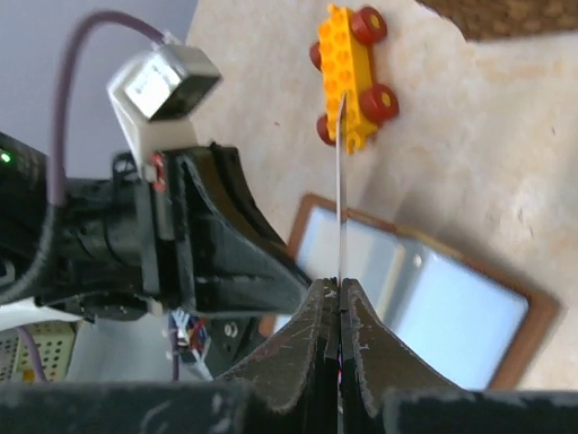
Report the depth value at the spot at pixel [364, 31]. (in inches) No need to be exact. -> It's about 14 in away.
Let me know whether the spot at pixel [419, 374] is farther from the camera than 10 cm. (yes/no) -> No
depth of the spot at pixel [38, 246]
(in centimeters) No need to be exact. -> Looks like 32 cm.
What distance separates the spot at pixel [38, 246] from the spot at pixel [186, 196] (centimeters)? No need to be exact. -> Approximately 10 cm.
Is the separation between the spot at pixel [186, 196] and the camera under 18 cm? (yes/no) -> No
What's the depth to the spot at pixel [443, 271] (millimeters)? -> It's about 266 mm away.
